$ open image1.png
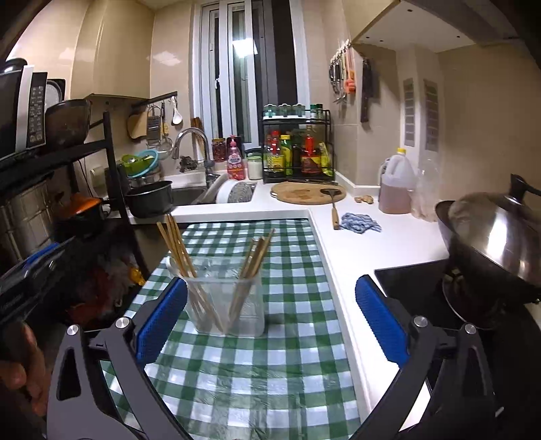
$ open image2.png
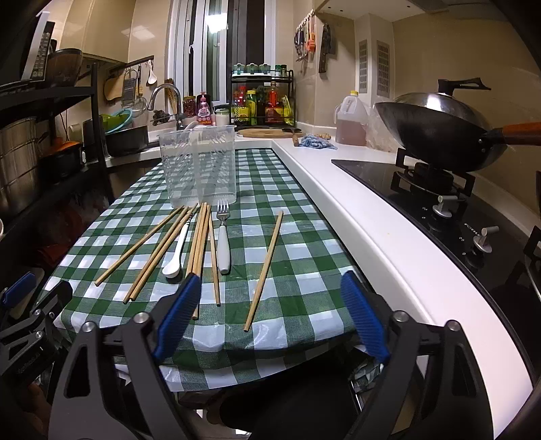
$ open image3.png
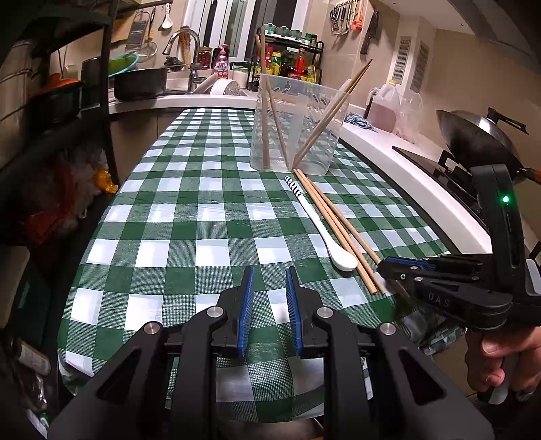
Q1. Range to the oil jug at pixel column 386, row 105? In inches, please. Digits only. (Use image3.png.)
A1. 27.9

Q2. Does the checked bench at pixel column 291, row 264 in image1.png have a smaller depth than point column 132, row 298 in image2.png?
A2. No.

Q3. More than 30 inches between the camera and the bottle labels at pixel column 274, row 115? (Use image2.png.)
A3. Yes.

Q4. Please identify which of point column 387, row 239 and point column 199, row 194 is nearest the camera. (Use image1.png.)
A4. point column 387, row 239

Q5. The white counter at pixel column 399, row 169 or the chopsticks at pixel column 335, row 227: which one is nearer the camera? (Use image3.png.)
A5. chopsticks

